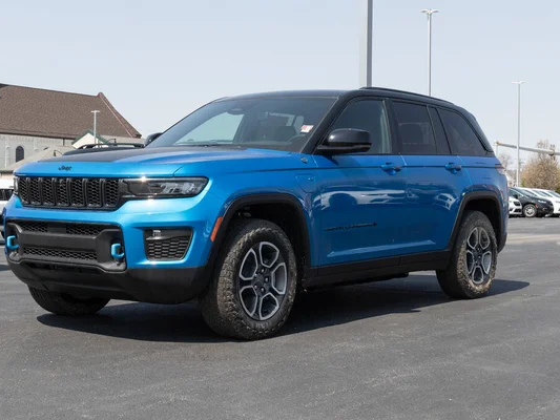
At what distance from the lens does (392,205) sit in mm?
7367

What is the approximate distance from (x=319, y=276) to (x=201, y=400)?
7.90 feet

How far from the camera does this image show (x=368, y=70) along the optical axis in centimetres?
1513

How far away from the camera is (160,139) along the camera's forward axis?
7.54m

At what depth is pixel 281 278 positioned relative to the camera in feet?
21.0

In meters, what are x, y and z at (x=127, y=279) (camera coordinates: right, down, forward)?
(-0.92, 0.42, 5.77)

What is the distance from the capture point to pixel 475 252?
8624 millimetres

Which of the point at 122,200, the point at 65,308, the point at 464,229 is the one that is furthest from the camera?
the point at 464,229

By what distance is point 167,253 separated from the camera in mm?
5760

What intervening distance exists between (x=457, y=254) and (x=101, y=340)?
353cm

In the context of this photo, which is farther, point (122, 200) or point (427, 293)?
point (427, 293)

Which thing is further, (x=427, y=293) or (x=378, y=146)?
(x=427, y=293)

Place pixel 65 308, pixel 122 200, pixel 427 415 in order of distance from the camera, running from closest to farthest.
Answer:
pixel 427 415, pixel 122 200, pixel 65 308

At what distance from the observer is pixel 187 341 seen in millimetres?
6085

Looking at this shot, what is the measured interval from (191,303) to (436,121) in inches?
105

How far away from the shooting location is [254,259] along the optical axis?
20.3ft

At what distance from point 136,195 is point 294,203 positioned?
3.79 feet

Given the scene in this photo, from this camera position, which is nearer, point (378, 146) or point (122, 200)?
point (122, 200)

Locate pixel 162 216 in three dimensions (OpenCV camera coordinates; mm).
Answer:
(-702, 41, 5694)

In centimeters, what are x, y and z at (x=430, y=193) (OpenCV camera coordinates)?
(123, -13, 785)

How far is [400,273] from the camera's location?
7747mm

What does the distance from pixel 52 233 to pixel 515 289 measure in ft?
16.9

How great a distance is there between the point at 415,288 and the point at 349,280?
100 inches
